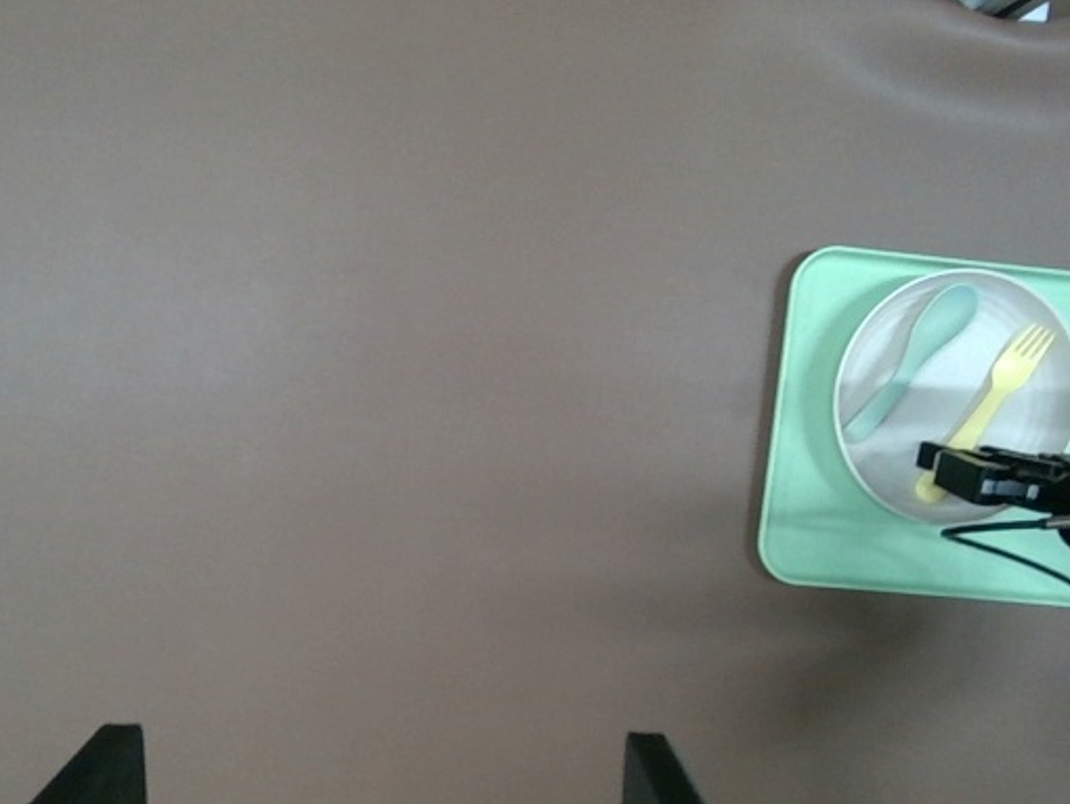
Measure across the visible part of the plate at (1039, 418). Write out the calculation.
Actual size ≈ 19.0 cm
Edge pixels: (856, 480), (1047, 307)
Size in the image = √((1047 − 856)² + (480 − 307)²) = 258 px
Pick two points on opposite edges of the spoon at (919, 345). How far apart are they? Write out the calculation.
Actual size ≈ 14.4 cm
Edge pixels: (844, 432), (972, 285)
Size in the image = √((972 − 844)² + (432 − 285)²) = 195 px
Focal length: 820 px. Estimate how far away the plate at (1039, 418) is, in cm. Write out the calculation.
Depth = focal length × actual size ÷ size in the image = 820 × 19.0 ÷ 258 = 60.4 cm
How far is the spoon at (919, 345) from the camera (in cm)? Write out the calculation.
Depth = focal length × actual size ÷ size in the image = 820 × 14.4 ÷ 195 = 60.6 cm
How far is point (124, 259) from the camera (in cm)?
61.1
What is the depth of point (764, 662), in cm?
65.9
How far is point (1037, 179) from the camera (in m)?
0.636
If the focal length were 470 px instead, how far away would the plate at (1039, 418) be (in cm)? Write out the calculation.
Depth = focal length × actual size ÷ size in the image = 470 × 19.0 ÷ 258 = 34.6 cm
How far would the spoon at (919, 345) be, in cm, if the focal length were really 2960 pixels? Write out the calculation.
Depth = focal length × actual size ÷ size in the image = 2960 × 14.4 ÷ 195 = 218.6 cm
